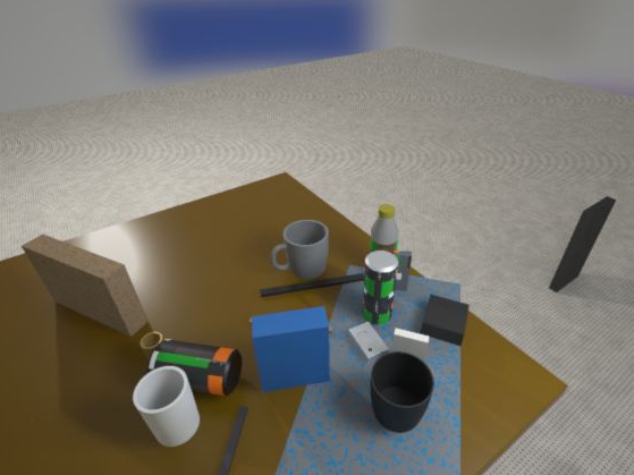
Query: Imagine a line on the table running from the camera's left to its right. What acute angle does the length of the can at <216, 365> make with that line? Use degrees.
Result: about 11°
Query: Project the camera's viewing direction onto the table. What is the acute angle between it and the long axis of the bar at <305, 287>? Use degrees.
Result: about 80°
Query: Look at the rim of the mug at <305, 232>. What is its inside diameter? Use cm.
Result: about 8.0 cm
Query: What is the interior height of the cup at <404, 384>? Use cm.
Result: about 7.4 cm
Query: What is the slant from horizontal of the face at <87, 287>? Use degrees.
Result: about 90°
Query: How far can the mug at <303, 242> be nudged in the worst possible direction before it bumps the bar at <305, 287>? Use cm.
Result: about 1.2 cm
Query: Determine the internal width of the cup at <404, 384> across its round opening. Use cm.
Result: about 7.9 cm
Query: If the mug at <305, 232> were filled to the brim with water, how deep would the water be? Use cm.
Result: about 8.6 cm
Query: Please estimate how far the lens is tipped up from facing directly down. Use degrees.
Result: about 53°
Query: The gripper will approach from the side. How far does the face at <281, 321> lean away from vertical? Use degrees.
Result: about 90°
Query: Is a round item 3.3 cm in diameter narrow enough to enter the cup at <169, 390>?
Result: yes
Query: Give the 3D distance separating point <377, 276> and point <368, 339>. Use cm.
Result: about 11.3 cm
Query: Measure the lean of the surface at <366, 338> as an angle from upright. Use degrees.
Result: about 83°
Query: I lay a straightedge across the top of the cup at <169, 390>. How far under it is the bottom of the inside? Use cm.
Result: about 8.7 cm
